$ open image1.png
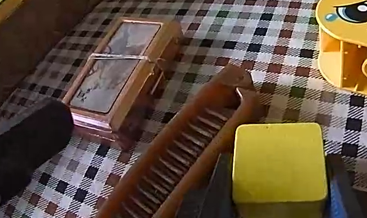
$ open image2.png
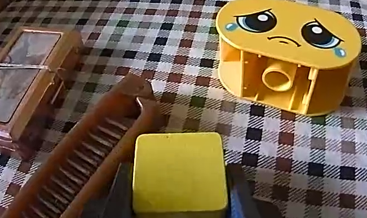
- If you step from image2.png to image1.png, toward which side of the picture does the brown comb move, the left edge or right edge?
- Right edge.
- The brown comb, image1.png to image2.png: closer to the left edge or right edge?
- Left edge.
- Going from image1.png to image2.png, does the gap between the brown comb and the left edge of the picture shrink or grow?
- Shrink.
